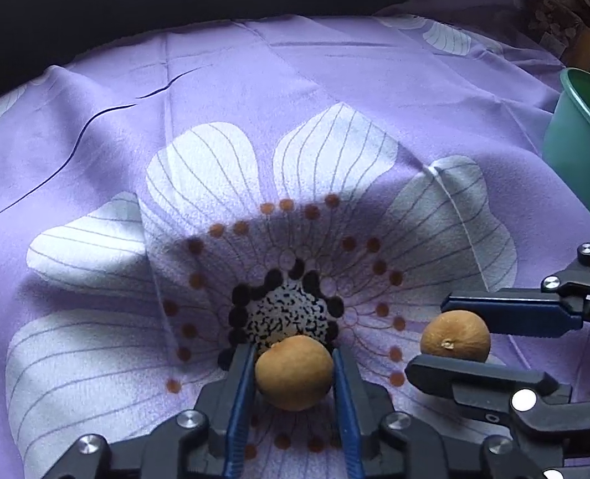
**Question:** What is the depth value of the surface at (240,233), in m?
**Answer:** 0.122 metres

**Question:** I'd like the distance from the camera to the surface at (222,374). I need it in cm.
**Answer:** 11.1 centimetres

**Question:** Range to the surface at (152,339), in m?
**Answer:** 0.109 metres

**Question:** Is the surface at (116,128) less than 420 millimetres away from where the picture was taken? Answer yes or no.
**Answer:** yes

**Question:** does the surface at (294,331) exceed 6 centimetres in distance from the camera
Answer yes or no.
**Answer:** yes

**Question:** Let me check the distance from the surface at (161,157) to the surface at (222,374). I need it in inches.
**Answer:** 4.2 inches

